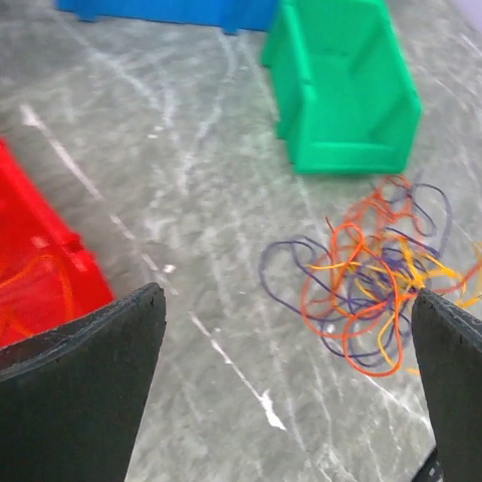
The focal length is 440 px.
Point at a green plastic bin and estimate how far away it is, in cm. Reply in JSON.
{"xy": [349, 109], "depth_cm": 47.9}
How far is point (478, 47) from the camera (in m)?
0.636
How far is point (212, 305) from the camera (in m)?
0.341
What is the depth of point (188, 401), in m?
0.309
